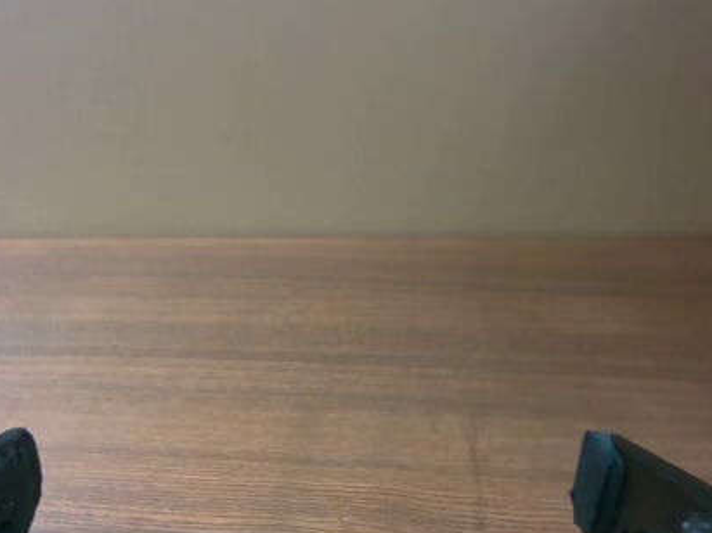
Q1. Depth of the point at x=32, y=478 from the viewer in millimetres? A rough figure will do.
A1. 89 millimetres

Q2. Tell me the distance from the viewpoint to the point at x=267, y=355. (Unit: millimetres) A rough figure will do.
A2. 437 millimetres

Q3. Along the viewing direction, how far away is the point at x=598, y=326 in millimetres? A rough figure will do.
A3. 474 millimetres

